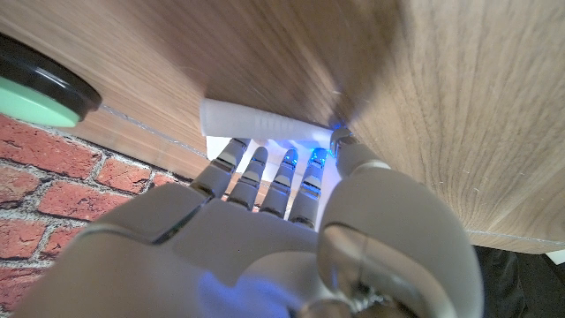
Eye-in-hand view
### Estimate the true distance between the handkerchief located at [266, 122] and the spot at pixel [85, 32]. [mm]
94

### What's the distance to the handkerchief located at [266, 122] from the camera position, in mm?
119

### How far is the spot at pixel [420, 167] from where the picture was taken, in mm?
133

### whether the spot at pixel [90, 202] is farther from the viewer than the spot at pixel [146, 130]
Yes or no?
Yes

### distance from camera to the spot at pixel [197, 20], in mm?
76

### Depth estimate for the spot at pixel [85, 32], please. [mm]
93

